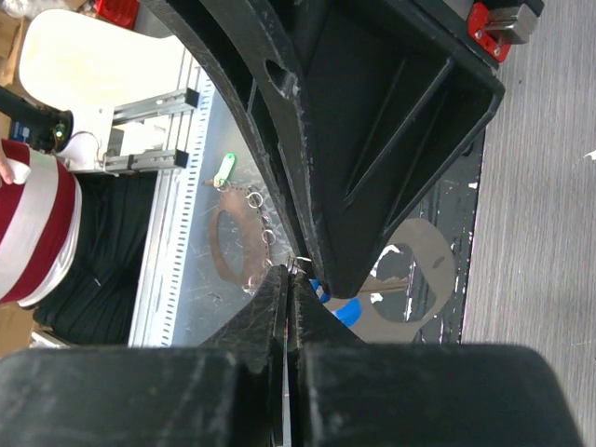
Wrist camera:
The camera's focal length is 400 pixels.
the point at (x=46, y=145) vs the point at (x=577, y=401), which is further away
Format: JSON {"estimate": "point at (x=46, y=145)"}
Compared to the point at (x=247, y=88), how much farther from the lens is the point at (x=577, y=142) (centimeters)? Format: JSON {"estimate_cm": 27.3}
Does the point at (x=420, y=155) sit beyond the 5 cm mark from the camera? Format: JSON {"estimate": true}
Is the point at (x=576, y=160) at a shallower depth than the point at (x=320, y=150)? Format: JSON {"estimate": false}
